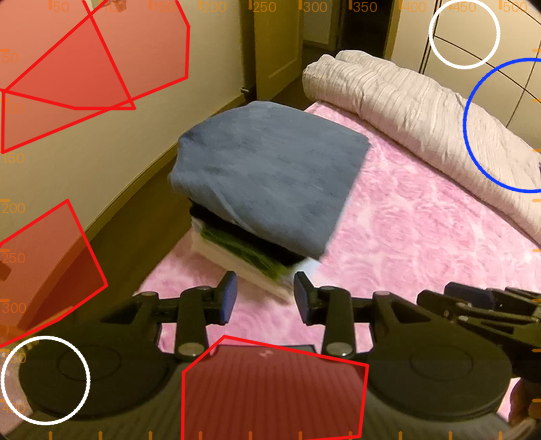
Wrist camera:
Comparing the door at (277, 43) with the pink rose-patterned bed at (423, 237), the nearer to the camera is the pink rose-patterned bed.
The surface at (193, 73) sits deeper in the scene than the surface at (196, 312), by 135.8 centimetres.
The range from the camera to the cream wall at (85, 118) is 90.3 centimetres.
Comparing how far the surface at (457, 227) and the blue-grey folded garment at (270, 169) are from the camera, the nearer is the blue-grey folded garment at (270, 169).
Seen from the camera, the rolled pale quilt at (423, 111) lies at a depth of 71.3 centimetres.
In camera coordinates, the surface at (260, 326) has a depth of 44.0 centimetres.
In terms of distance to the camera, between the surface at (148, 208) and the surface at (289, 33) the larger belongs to the surface at (289, 33).
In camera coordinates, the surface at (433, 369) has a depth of 4.7 centimetres.
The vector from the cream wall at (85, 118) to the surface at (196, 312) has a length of 131.0 centimetres.
